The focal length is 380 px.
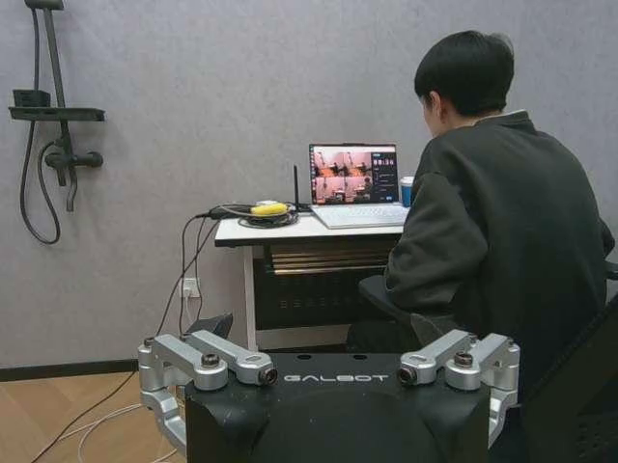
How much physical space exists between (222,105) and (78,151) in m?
0.574

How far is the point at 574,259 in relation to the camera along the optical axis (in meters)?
0.679

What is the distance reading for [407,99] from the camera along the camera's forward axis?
1546 millimetres

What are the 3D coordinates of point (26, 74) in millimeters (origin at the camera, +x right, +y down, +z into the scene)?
(-996, -571, 1346)

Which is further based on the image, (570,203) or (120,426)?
(120,426)

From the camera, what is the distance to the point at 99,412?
1.410 meters

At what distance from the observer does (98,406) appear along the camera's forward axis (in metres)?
1.446

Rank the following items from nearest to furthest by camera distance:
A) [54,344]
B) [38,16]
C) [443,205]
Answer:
[443,205], [38,16], [54,344]

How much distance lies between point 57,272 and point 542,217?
5.491ft

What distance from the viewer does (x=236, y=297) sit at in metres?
1.641

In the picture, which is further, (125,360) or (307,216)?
(125,360)

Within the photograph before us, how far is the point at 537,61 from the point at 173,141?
144.9 centimetres

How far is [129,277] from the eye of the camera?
1.568 m

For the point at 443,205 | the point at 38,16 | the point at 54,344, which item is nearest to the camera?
the point at 443,205

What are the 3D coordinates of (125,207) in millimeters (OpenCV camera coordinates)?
(-714, -103, 1501)

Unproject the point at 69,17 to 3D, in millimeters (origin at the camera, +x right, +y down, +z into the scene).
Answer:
(-829, -762, 1322)

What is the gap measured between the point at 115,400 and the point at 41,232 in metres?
0.726

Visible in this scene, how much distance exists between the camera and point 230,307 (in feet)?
5.392

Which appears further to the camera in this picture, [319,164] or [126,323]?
[126,323]

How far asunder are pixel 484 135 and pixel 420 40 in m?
0.983

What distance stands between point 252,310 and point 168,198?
566 mm

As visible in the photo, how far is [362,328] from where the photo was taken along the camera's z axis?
1.136 metres

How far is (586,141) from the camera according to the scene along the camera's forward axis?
1258mm
